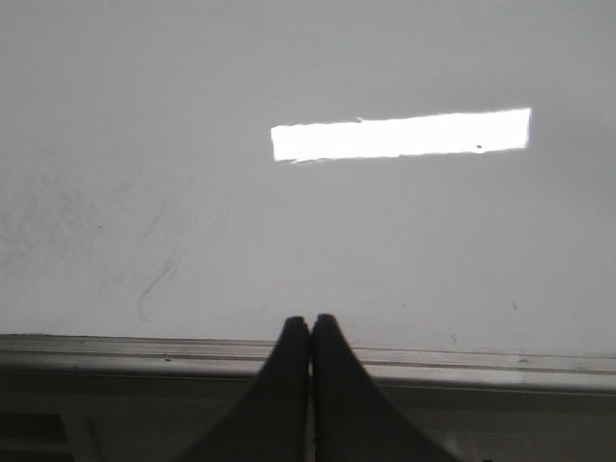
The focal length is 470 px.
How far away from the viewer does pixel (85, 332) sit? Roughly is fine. 29 cm
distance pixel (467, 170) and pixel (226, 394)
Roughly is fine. 20 cm
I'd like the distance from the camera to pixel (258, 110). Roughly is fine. 32 cm
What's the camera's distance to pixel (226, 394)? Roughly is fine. 28 cm
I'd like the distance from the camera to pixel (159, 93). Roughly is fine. 33 cm
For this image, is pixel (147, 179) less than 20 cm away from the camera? no
